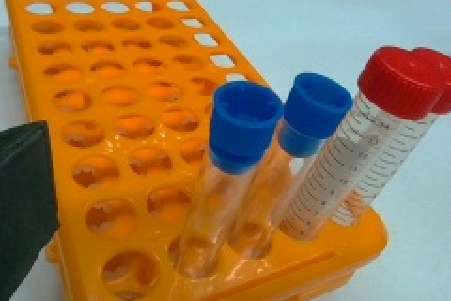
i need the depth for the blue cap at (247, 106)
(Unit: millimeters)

Relative to the camera, the blue cap at (247, 106) sits at a depth of 98 mm.

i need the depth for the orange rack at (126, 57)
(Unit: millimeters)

Relative to the camera, the orange rack at (126, 57) sits at a depth of 225 mm.

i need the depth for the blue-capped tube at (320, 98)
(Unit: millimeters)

Relative to the camera, the blue-capped tube at (320, 98) sits at a depth of 110 mm.

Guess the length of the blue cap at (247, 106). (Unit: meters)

The length of the blue cap at (247, 106) is about 0.023 m.

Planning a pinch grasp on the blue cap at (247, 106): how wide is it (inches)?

Measured across, the blue cap at (247, 106) comes to 0.6 in.

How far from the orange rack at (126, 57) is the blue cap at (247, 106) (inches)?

Between the blue cap at (247, 106) and the orange rack at (126, 57), the distance is 5.6 in.

